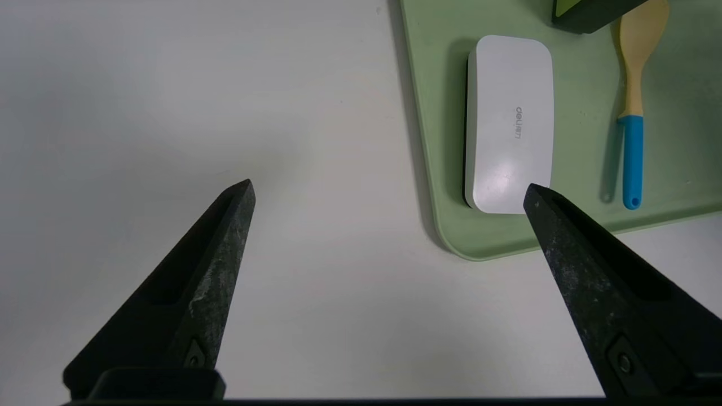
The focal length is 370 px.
<question>Using depth, how far is the surface at (x=625, y=30) from the surface at (x=142, y=366)? Measure in metres. Just the number.</question>
<answer>0.39</answer>
<question>Going by depth from the camera, is the surface at (x=625, y=30) the nearer one relative to the surface at (x=104, y=314)?</question>
<answer>no</answer>
<question>Which object, the surface at (x=51, y=238) or the surface at (x=628, y=292), has more distance to the camera?</question>
<answer>surface at (x=51, y=238)</answer>
<question>Which one's nearer, the surface at (x=142, y=366) or the surface at (x=181, y=165)?</question>
<answer>surface at (x=142, y=366)</answer>
<question>Quick one: depth of the surface at (x=18, y=386)? Measure in metres. Just the number.</question>
<answer>0.24</answer>
<question>Could you work out the distance between the surface at (x=104, y=314) and the surface at (x=51, y=238)? Measure in metres. Just the number.</question>
<answer>0.06</answer>
<question>Measure the surface at (x=181, y=165) to the surface at (x=628, y=292), straight line. Measure in metres. Just the number.</question>
<answer>0.26</answer>
